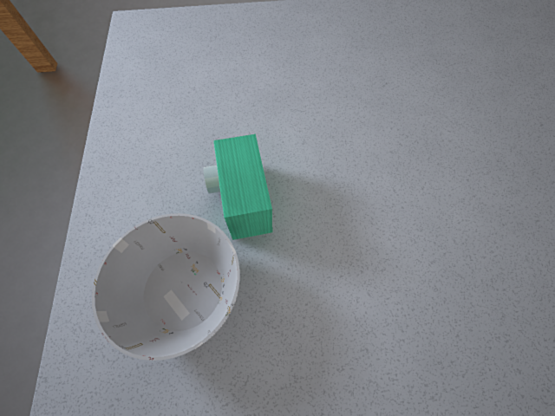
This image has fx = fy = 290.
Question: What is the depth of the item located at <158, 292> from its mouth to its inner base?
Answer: 4.0 cm

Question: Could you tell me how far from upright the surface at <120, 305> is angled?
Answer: 26 degrees

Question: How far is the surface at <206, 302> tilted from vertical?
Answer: 90 degrees

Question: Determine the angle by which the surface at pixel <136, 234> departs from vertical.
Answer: 11 degrees

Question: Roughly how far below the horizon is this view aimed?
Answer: 64 degrees

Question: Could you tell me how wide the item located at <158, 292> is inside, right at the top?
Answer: 10.1 cm

